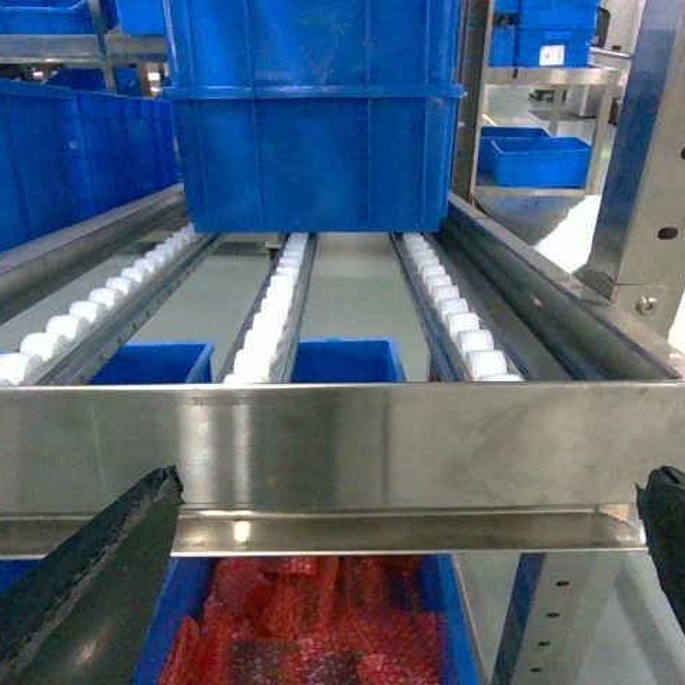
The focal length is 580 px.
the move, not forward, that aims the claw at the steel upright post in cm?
Shift 16.8 cm right and 0.4 cm up.
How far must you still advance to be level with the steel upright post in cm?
26.5 cm along the approach axis.
